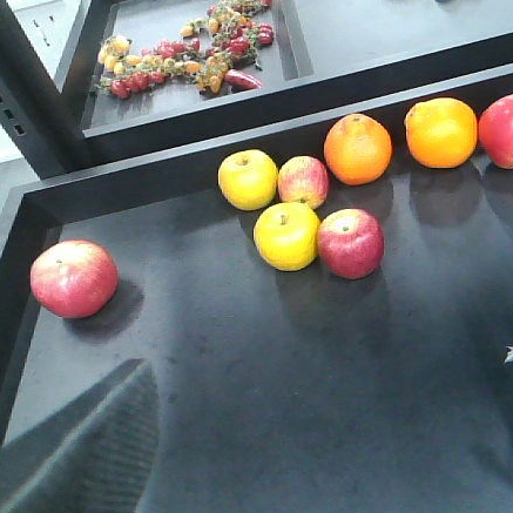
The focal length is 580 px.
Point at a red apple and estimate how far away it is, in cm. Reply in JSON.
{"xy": [75, 274], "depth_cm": 66.2}
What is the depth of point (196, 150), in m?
0.803
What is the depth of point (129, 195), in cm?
83.3
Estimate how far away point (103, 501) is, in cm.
9.4
